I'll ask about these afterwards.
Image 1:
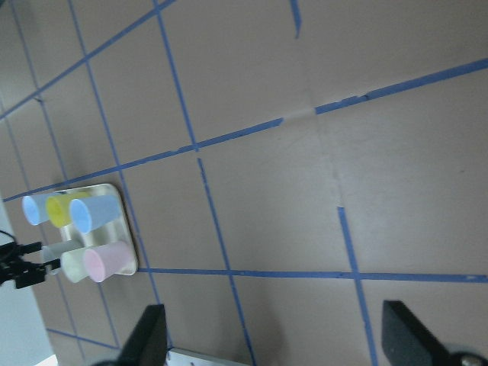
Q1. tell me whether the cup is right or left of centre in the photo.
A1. Left.

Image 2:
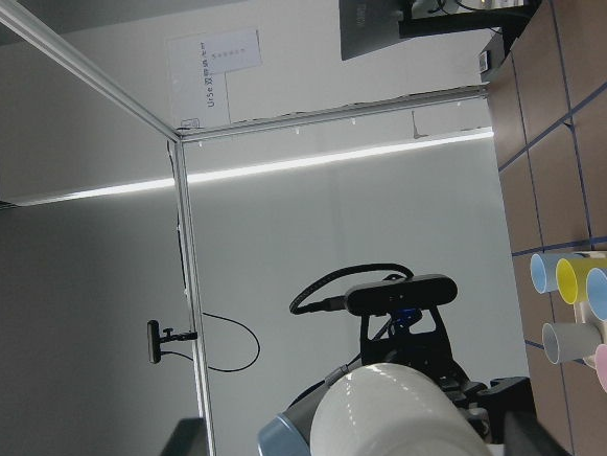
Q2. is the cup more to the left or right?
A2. Right.

